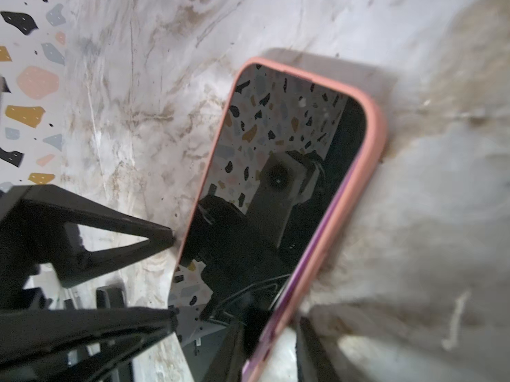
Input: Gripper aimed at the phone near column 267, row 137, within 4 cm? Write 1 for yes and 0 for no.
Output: 0
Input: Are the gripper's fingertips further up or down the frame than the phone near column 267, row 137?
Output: down
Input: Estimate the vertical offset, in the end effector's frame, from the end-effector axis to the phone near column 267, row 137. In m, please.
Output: up: 0.07 m
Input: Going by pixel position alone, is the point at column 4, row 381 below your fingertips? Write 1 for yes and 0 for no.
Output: 1
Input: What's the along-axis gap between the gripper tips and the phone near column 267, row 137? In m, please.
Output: 0.03 m
